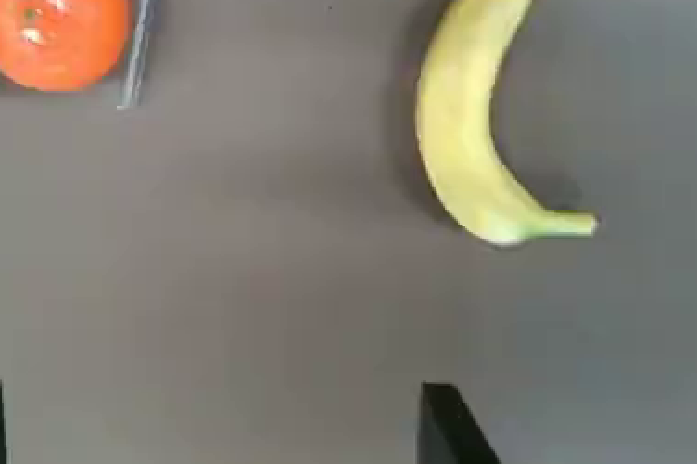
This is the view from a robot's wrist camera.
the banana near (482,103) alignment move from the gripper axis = right 13.1 cm, up 5.1 cm
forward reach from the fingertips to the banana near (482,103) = 25.3 cm
